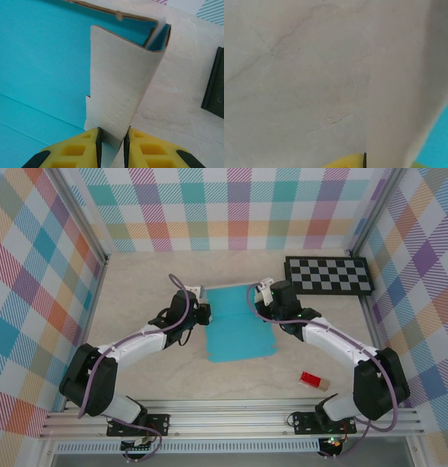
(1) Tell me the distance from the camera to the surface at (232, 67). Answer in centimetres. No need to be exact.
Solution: Roughly 23 centimeters.
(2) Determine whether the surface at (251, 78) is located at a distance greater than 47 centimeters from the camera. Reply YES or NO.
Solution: NO
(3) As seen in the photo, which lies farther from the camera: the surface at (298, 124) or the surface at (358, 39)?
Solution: the surface at (358, 39)
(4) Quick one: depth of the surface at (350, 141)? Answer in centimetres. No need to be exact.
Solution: Somewhere near 23 centimeters.
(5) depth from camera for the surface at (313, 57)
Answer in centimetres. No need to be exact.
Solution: Looks like 25 centimeters.
